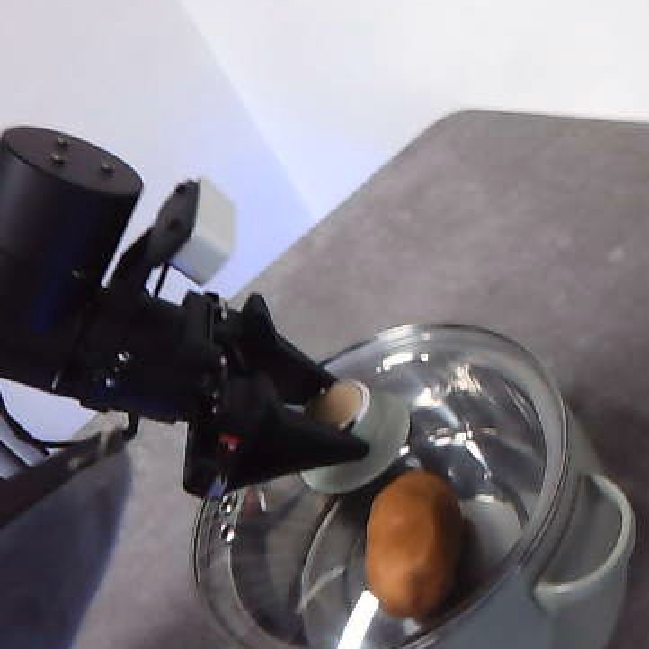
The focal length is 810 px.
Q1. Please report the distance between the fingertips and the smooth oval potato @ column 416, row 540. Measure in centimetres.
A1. About 32 cm

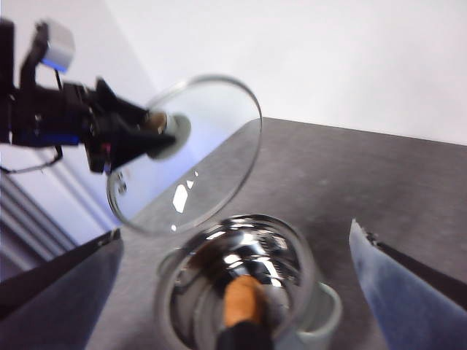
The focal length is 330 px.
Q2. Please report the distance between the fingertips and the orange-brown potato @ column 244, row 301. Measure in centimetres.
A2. About 38 cm

